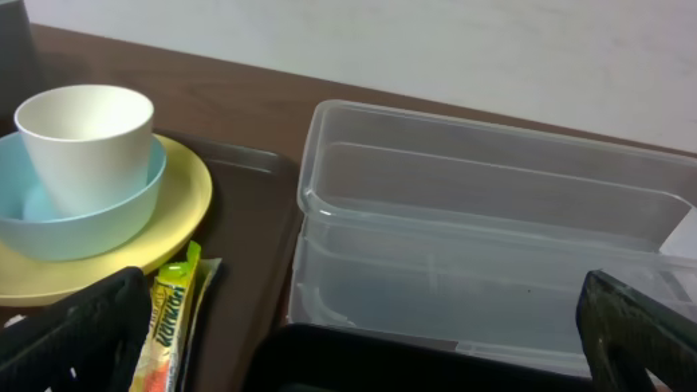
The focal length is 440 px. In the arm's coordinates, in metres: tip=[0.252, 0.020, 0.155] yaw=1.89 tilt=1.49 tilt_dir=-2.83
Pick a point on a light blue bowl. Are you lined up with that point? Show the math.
Light blue bowl: at (0, 188)
Spot straight below the gripper: below the picture
Gap right in the picture ≈ -0.226 m
Gap up in the picture ≈ 0.167 m
Picture right, in the arm's axes = (cos(yaw), sin(yaw)) = (cos(1.89), sin(1.89)) = (-0.314, 0.949)
Picture up, in the arm's axes = (-sin(yaw), cos(yaw)) = (-0.949, -0.314)
Move = gap right * picture right + gap up * picture up = -0.226 * (-0.314, 0.949) + 0.167 * (-0.949, -0.314) = (-0.088, -0.267) m
Target = tip + move = (0.252, 0.020) + (-0.088, -0.267) = (0.164, -0.247) m
Distance to move = sqrt((-0.088)^2 + (-0.267)^2) = 0.281 m
Lined up (within 0.02 m)? 0.281 >= 0.02, so no
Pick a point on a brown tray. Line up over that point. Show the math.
Brown tray: at (249, 224)
Spot straight below the gripper: below the picture
Gap right in the picture ≈ -0.069 m
Gap up in the picture ≈ 0.205 m
Picture right, in the arm's axes = (cos(yaw), sin(yaw)) = (cos(1.89), sin(1.89)) = (-0.314, 0.949)
Picture up, in the arm's axes = (-sin(yaw), cos(yaw)) = (-0.949, -0.314)
Move = gap right * picture right + gap up * picture up = -0.069 * (-0.314, 0.949) + 0.205 * (-0.949, -0.314) = (-0.173, -0.130) m
Target = tip + move = (0.252, 0.020) + (-0.173, -0.130) = (0.079, -0.110) m
Distance to move = sqrt((-0.173)^2 + (-0.130)^2) = 0.216 m
Lined up to begin with (within 0.02 m)? 0.216 >= 0.02, so no
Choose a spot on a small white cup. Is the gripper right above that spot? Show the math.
Small white cup: at (83, 122)
Spot straight below the gripper: below the picture
Gap right in the picture ≈ -0.182 m
Gap up in the picture ≈ 0.199 m
Picture right, in the arm's axes = (cos(yaw), sin(yaw)) = (cos(1.89), sin(1.89)) = (-0.314, 0.949)
Picture up, in the arm's axes = (-sin(yaw), cos(yaw)) = (-0.949, -0.314)
Move = gap right * picture right + gap up * picture up = -0.182 * (-0.314, 0.949) + 0.199 * (-0.949, -0.314) = (-0.132, -0.235) m
Target = tip + move = (0.252, 0.020) + (-0.132, -0.235) = (0.120, -0.215) m
Distance to move = sqrt((-0.132)^2 + (-0.235)^2) = 0.270 m
Lined up (within 0.02 m)? 0.270 >= 0.02, so no
